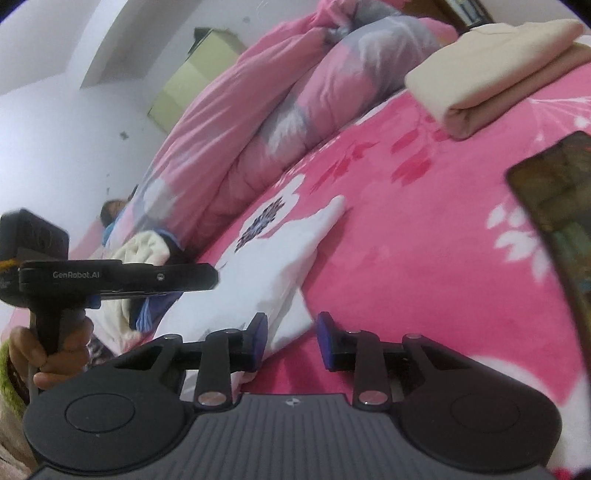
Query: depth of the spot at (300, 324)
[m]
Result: About 0.176 m.
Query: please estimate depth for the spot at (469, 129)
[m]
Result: I'd say 0.208 m.
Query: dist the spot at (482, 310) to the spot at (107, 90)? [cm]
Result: Looks like 314.3 cm.
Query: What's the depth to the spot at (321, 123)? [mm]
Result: Its depth is about 641 mm.
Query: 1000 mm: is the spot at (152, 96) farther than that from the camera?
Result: yes
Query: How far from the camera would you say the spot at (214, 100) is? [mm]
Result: The camera is 615 mm from the spot at (214, 100).
